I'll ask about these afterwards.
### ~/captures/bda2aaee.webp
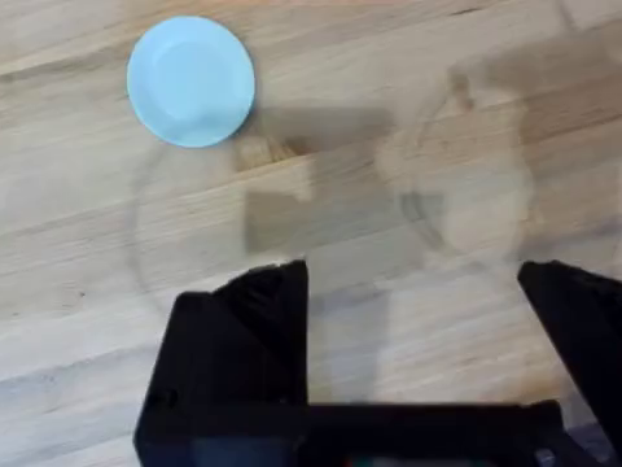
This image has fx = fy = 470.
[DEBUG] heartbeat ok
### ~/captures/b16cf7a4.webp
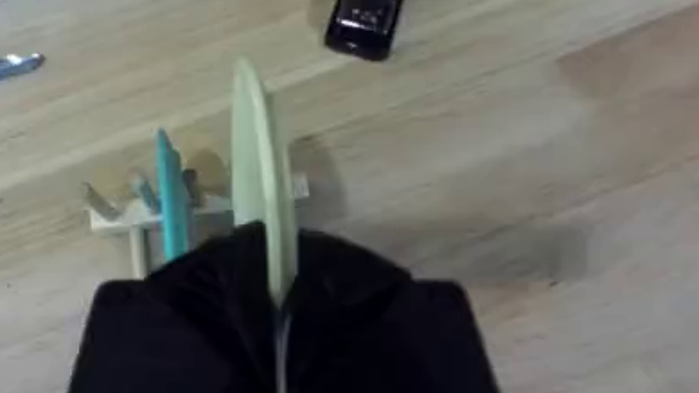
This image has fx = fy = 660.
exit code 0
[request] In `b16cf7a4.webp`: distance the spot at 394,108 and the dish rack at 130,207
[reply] 0.171 m
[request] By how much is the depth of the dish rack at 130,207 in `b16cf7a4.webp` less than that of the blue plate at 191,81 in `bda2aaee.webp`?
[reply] 0.065 m
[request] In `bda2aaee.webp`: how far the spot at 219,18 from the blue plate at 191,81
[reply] 0.062 m
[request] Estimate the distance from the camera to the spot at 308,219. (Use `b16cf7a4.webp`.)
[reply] 0.387 m
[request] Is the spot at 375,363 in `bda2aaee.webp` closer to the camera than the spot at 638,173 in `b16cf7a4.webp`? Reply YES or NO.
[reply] NO
